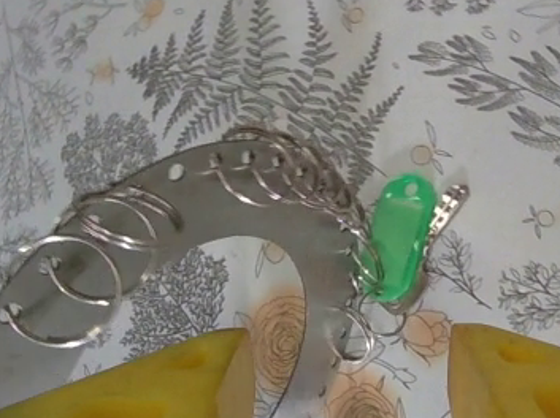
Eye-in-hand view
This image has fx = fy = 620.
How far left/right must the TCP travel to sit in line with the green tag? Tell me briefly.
22 millimeters right to line up with the green tag.
